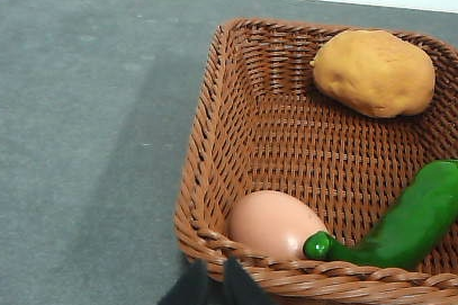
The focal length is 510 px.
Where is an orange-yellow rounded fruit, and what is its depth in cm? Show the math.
Location: (373, 72)
Opposite edges: (321, 46), (430, 101)
Apparent size = √((430 − 321)² + (101 − 46)²) = 122 px
Physical size ≈ 9.2 cm
Depth = focal length × physical size ÷ apparent size = 510 × 9.2 ÷ 122 = 38.5 cm
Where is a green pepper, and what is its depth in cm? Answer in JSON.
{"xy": [410, 216], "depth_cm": 27.2}
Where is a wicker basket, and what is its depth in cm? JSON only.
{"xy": [241, 96], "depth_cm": 38.6}
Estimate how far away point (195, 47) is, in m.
0.537
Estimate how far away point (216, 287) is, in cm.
26.0
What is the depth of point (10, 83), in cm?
43.6
